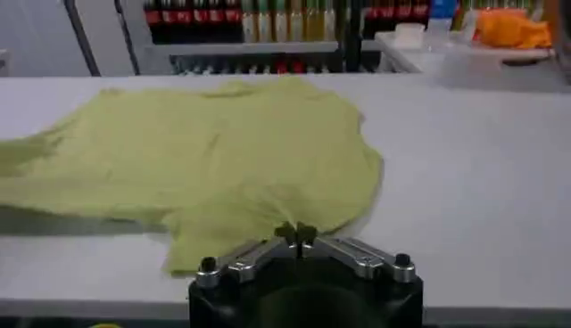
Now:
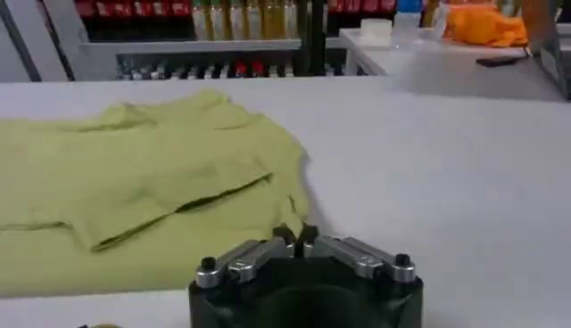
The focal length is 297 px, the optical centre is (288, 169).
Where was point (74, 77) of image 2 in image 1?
[139, 75]
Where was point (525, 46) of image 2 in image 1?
[549, 48]
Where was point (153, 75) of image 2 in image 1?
[204, 73]
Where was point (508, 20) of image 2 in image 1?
[534, 24]
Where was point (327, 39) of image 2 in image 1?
[363, 42]
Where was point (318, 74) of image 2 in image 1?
[355, 72]
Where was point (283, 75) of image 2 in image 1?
[320, 74]
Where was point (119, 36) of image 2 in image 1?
[178, 40]
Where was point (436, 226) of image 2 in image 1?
[462, 170]
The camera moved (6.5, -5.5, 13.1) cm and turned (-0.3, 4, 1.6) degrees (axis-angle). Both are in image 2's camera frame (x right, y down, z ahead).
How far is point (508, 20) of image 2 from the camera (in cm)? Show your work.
Match in image 1: (534, 24)
Lens distortion: small
With the camera's turn undone = (534, 24) rotated by (0.3, -4, -1.6) degrees = (498, 23)
Shift in x = 498 − 508 = -10 px
Pixels from centre = 498 − 288 = 210 px
Depth = (focal length × move right − pixels from centre × move ahead) ÷ shift = (297 × 6.5 − 210 × 13.1) ÷ (-10) = (1930.5 − 2751) ÷ (-10) = -820.5 ÷ (-10) = 82.0 cm
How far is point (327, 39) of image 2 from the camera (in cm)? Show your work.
Match in image 1: (363, 42)
Lens distortion: small
With the camera's turn undone = (363, 42) rotated by (0.3, -4, -1.6) degrees = (338, 40)
Shift in x = 338 − 327 = 11 px
Pixels from centre = 338 − 288 = 50 px
Depth = (focal length × move right − pixels from centre × move ahead) ÷ shift = (297 × 6.5 − 50 × 13.1) ÷ 11 = (1930.5 − 655) ÷ 11 = 1275.5 ÷ 11 = 116.0 cm
